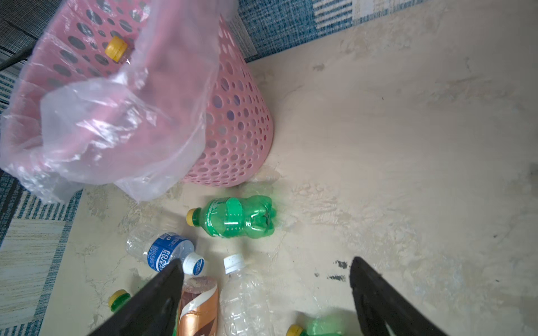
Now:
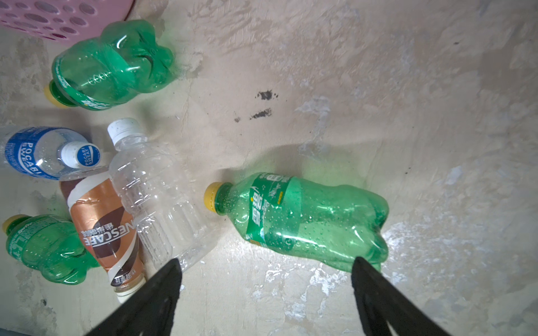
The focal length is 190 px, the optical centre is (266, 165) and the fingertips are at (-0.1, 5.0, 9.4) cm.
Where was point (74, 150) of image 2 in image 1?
[193, 263]
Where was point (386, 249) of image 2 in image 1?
out of view
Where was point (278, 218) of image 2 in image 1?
out of view
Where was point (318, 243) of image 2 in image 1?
out of view
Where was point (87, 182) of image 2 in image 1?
[201, 297]
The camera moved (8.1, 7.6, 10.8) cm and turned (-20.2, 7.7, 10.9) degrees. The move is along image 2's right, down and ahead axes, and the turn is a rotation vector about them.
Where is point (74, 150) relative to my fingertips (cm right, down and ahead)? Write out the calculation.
Same point in image 1: (193, 263)
Lens distortion: small
With the camera's turn undone = (193, 263) rotated by (20.2, -7.7, -10.9) degrees = (186, 205)
Disparity in x = 186 - 74 = 112 px
Pixels from centre = 186 - 266 = -80 px
Depth = (focal length * move right - pixels from centre * move ahead) / disparity = (190 * 8.1 - (-80) * 10.8) / 112 = (1539 - (-864)) / 112 = 2403 / 112 = 21.5 cm
Right of the camera = (x - centre x) * depth / focal length = (74 - 266) * 21.5 / 190 = -21.7 cm
Down from the camera = (y - centre y) * depth / focal length = (150 - 165) * 21.5 / 190 = -1.7 cm
Offset = (right, down, depth) - fingertips = (-21.7, -1.7, 21.5) - (-0.1, 5.0, 9.4) = (-21.6, -6.7, 12.1) cm
Between the fingers? no
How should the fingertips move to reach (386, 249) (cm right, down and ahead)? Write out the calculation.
Same point in image 1: out of view, so can't triangulate
Depth ~ 11.7 cm
Right of the camera ~ 7.4 cm
Down from the camera ~ 4.9 cm
Offset = (right, down, depth) - fingertips = (7.4, 4.9, 11.7) - (-0.1, 5.0, 9.4) = (7.5, -0.1, 2.3) cm
Between the fingers? no
